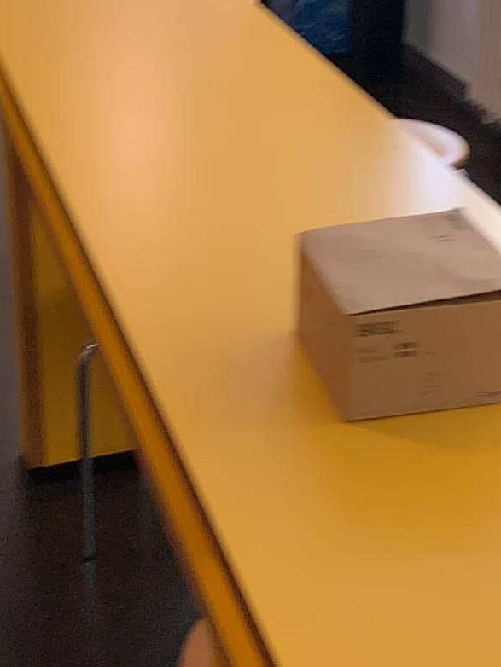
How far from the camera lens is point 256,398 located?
125cm

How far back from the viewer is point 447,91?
4389mm

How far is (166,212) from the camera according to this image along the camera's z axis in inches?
63.3

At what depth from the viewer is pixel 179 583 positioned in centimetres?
237

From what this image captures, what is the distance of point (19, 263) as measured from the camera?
2.59 meters

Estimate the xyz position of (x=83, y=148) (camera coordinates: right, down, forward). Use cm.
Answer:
(-22, -24, 179)

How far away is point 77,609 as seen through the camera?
2361mm

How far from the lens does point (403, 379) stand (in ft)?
3.97

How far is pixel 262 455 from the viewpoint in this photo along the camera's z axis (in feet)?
3.84

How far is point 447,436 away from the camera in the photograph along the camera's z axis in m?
1.21

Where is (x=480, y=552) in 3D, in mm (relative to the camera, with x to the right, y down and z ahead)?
(175, 164, 1067)

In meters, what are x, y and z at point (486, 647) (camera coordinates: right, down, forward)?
(0.16, 0.21, 0.98)
